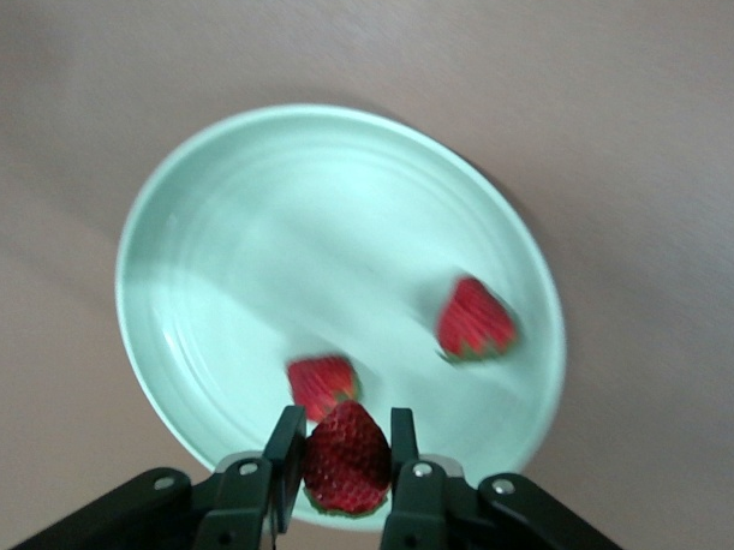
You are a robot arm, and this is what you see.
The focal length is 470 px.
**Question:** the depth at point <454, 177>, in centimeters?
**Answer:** 17.6

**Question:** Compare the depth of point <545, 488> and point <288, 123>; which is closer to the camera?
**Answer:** point <288, 123>

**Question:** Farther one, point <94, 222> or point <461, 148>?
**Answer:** point <94, 222>

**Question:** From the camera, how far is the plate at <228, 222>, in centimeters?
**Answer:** 21.4

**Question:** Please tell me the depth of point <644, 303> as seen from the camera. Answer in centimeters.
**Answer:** 19.1

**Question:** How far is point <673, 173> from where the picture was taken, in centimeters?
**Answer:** 17.3

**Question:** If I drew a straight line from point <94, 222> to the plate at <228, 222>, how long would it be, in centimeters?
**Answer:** 8.2

